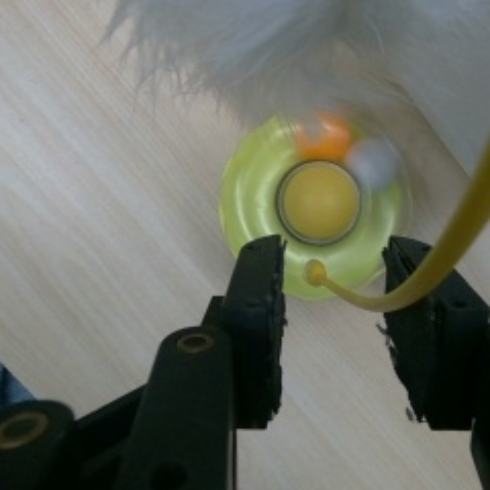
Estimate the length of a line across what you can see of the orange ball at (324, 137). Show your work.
Actual size: about 2.5 cm
Opposite edges: (294, 135), (351, 139)
Size in the image = sqrt((351 - 294)^2 + (139 - 135)^2) = 57 px
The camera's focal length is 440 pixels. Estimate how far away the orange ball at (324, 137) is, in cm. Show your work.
Depth = focal length * actual size / size in the image = 440 * 2.5 / 57 = 19.3 cm
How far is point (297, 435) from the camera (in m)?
0.258
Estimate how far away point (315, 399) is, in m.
0.256
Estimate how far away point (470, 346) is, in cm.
7.6
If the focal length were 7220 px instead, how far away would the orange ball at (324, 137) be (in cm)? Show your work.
Depth = focal length * actual size / size in the image = 7220 * 2.5 / 57 = 316.7 cm
